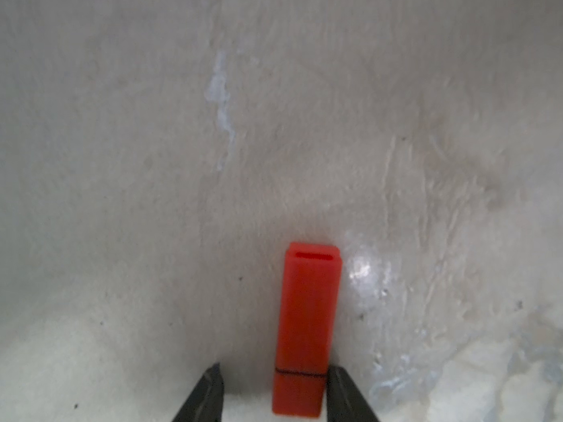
Prompt: Give the vertical distance between the gripper's pointing direction and the red usb flash drive @ (306, 328) in the hand-mounted camera view. I need it in centimetres.
Response: 2.7 cm up.

Prompt: Work out how far left or right the red usb flash drive @ (306, 328) is from the claw. I need it in centimetres.
Response: 0.8 cm to the right.

